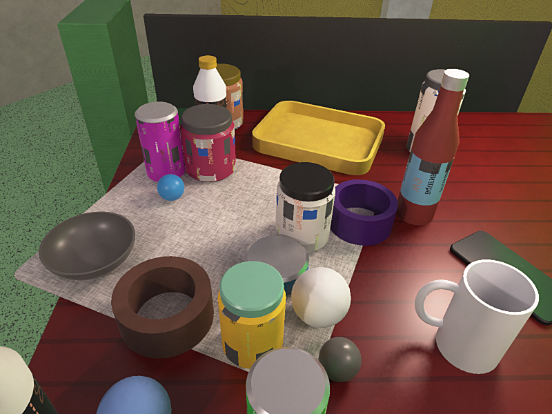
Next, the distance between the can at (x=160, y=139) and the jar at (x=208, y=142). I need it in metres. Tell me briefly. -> Best guess: 0.075m.
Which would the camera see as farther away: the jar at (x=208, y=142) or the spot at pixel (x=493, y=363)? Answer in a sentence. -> The jar at (x=208, y=142) is farther.
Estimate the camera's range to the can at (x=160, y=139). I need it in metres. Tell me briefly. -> Around 0.673m.
